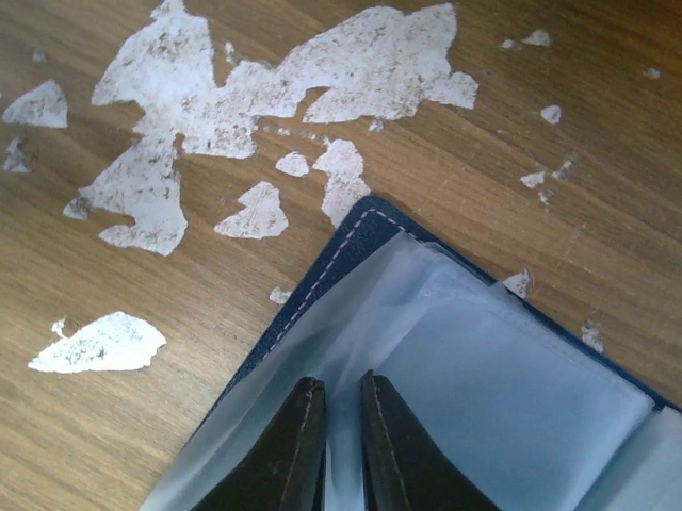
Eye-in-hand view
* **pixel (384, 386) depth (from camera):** 85 mm
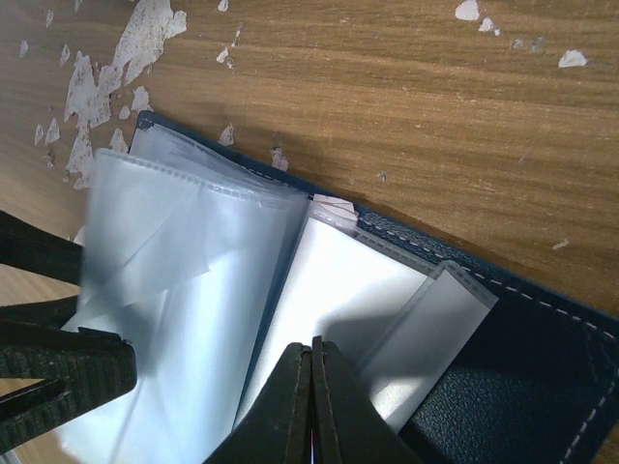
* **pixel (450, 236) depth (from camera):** 83 mm
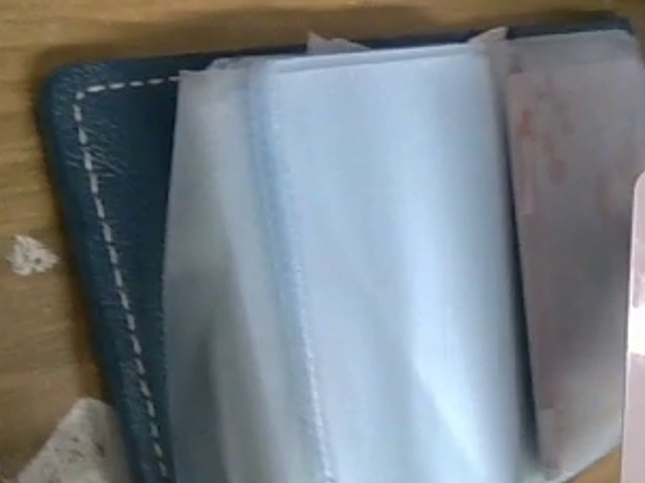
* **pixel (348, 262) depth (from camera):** 122 mm
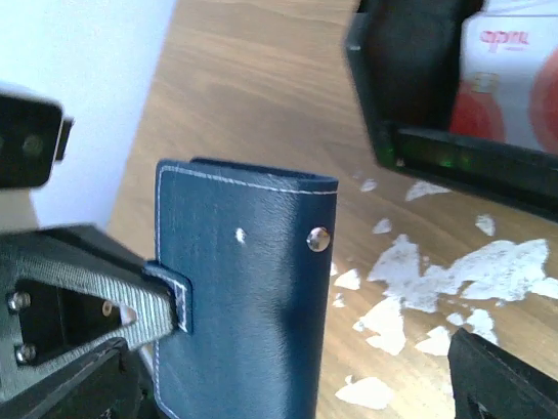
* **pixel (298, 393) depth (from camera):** 113 mm
